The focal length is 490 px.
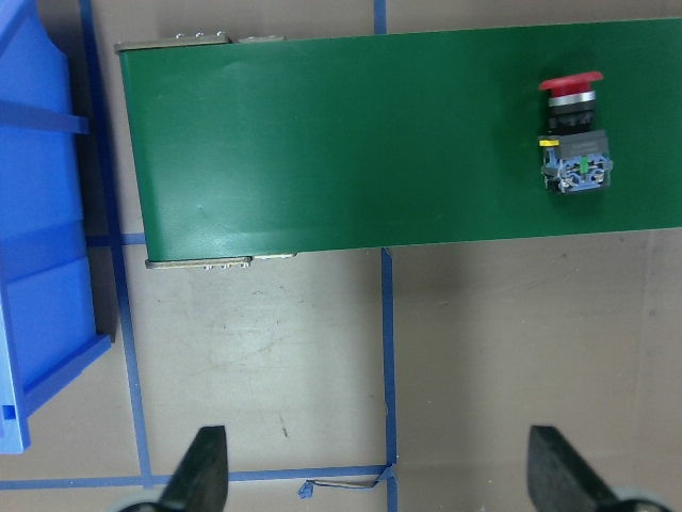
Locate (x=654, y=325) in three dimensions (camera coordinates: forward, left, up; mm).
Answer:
(462, -291, -63)

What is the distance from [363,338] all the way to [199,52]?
10.78 inches

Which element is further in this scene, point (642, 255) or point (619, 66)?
point (642, 255)

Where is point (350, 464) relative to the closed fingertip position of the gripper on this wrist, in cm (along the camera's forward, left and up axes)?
(32.3, 0.6, -14.4)

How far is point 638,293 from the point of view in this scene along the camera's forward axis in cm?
45.5

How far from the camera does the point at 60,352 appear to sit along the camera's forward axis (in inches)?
15.27

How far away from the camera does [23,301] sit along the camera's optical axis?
0.341 metres

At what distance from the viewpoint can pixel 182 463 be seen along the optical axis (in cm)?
12.2

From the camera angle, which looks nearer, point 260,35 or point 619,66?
point 619,66

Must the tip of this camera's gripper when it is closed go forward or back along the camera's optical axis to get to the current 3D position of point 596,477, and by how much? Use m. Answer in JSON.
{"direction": "back", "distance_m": 0.045}

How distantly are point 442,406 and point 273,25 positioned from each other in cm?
37.4

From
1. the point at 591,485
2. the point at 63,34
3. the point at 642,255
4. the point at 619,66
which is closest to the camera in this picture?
the point at 591,485

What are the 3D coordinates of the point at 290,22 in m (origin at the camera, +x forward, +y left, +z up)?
(0.406, 0.044, 0.193)

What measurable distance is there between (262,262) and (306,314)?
0.062 metres

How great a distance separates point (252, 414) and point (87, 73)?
0.334m

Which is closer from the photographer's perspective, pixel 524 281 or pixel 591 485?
pixel 591 485

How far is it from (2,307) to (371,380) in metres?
0.300

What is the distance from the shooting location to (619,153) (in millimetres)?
363

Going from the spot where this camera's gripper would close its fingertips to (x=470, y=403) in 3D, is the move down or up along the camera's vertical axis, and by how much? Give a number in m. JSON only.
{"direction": "down", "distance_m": 0.082}

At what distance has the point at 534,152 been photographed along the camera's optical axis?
1.186ft

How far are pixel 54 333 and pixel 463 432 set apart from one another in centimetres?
36.9

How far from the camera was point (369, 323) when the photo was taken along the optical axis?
1.500 feet

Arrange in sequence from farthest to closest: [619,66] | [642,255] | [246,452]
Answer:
[246,452] → [642,255] → [619,66]

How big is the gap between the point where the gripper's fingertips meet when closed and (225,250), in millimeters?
241

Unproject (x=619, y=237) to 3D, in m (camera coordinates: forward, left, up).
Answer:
(0.445, -0.249, 0.019)

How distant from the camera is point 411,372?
0.467 m

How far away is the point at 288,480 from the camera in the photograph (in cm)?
48.6
